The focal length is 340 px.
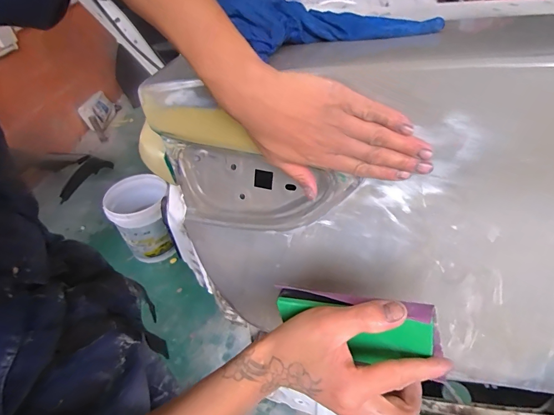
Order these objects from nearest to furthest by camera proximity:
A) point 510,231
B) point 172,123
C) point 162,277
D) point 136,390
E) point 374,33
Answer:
point 510,231, point 374,33, point 172,123, point 136,390, point 162,277

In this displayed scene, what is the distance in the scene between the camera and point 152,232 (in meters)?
1.54

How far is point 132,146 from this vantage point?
258.4 centimetres

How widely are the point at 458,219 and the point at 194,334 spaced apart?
4.017ft

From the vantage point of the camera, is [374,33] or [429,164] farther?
[374,33]

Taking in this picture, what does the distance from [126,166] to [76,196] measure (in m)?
0.38

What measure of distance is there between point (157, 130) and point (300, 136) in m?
0.23

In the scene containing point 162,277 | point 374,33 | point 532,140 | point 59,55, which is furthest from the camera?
point 59,55

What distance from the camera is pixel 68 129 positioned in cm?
245.9

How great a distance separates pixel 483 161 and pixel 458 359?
0.23 meters

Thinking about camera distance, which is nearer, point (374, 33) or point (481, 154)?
point (481, 154)

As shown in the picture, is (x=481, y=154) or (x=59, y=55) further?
(x=59, y=55)

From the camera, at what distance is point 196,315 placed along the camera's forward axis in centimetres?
148.1

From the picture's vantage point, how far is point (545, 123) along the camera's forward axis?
288 millimetres

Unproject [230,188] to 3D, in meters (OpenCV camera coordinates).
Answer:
(-0.065, -0.026, 0.478)

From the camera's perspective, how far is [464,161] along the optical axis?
1.081 ft

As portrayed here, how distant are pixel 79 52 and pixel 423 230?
2.78m

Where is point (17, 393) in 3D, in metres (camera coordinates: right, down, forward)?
(-0.176, 0.126, 0.234)

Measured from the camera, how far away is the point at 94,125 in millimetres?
2517

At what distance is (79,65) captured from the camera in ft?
7.95

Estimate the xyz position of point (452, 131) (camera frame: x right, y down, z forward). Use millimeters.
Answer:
(159, -68, 311)

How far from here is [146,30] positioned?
172.6 centimetres

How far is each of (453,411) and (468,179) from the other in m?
0.61
